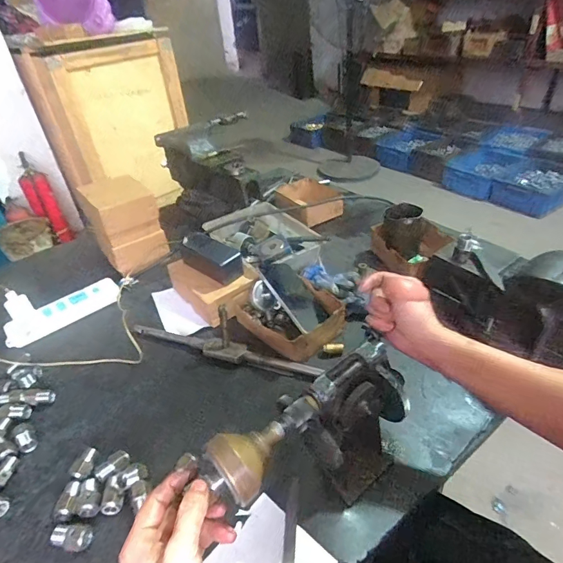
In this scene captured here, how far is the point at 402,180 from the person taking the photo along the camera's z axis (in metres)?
2.63

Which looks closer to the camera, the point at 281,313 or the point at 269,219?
the point at 281,313

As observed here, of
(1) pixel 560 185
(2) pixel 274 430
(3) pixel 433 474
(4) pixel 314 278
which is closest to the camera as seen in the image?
(2) pixel 274 430

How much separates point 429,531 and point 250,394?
31.3 cm

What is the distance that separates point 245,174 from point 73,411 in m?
0.65

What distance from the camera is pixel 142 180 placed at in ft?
7.70

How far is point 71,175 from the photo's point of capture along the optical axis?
7.386 feet

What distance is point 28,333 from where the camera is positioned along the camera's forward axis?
2.430ft

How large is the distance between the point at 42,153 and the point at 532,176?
9.153 feet

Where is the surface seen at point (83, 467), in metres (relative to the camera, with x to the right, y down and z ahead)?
(-0.259, 0.244, 0.526)

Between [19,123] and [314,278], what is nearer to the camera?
[314,278]

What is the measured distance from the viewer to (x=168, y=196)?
2457 millimetres

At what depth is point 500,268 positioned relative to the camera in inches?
25.07

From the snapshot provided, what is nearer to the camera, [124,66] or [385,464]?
[385,464]

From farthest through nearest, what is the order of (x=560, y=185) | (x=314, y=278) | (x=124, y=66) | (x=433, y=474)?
(x=560, y=185) > (x=124, y=66) > (x=314, y=278) > (x=433, y=474)

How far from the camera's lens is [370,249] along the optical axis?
0.94 meters

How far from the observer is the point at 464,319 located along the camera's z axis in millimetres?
686

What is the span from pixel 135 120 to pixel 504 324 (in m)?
2.07

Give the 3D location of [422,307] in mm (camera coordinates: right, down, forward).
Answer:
(162, 30, 462)

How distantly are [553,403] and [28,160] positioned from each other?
8.126ft

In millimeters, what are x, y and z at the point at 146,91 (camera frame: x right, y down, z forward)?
(-698, -981, 2080)

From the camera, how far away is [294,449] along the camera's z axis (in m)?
0.50

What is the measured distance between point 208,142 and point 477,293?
834 millimetres
